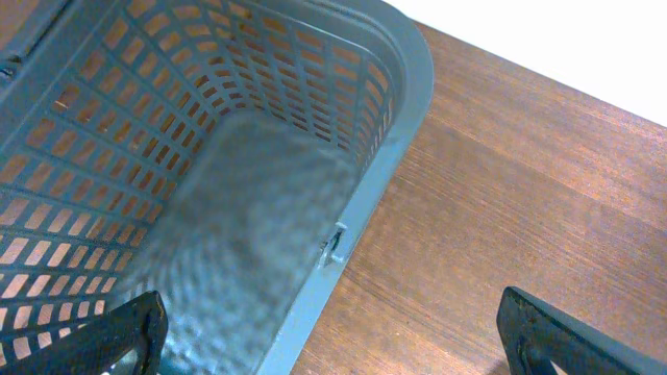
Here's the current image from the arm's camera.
- fingertip plane to the grey basket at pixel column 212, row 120: 0.404 m
- left or right from the jaws to the grey basket: left
